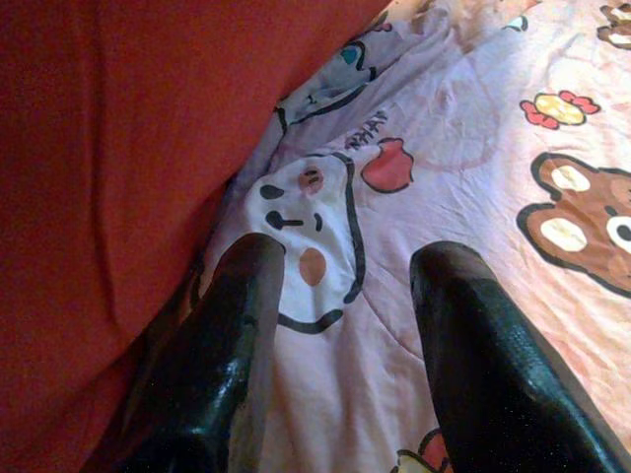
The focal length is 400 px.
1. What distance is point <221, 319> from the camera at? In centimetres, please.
Around 6.5 cm
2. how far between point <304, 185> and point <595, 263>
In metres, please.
Around 0.273 m
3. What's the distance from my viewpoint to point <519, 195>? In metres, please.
Around 0.406 m
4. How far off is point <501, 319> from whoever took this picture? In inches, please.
Around 2.6 in
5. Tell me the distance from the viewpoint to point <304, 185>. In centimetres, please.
Around 36.6 cm
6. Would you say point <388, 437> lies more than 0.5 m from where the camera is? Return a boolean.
False
